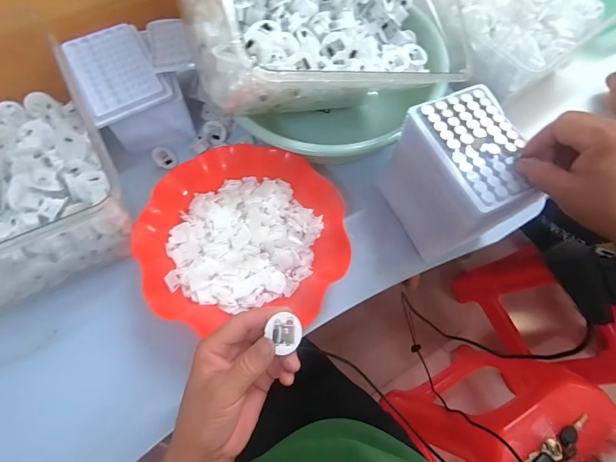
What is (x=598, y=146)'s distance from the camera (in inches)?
9.28

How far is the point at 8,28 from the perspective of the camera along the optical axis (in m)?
0.430

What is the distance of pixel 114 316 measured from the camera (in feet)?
1.243

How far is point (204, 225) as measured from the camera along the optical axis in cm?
37.7

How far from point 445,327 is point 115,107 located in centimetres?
106.5

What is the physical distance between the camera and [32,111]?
42.1 cm

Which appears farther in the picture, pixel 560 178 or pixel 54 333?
pixel 54 333

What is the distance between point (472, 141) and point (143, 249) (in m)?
0.357

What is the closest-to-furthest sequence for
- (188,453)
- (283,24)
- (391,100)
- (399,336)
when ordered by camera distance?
(188,453), (283,24), (391,100), (399,336)

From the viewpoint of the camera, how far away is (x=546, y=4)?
1.613ft

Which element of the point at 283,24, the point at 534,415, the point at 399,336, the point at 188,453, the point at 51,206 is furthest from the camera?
the point at 399,336

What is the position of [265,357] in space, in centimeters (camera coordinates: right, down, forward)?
(-3.2, 9.6, 24.5)

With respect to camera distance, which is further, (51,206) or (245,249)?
(245,249)

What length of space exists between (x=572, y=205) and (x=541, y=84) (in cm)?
46.6

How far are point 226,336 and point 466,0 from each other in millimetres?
566

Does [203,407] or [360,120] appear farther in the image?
[360,120]

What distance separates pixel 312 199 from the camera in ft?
1.311

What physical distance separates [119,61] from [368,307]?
96.5cm

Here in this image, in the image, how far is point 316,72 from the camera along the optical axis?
1.095 feet

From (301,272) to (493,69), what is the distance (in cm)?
40.4

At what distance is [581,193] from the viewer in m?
0.250

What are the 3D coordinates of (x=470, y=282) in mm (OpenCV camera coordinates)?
(523, 166, 1036)

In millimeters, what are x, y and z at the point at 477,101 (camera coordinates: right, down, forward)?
(176, -135, 336)
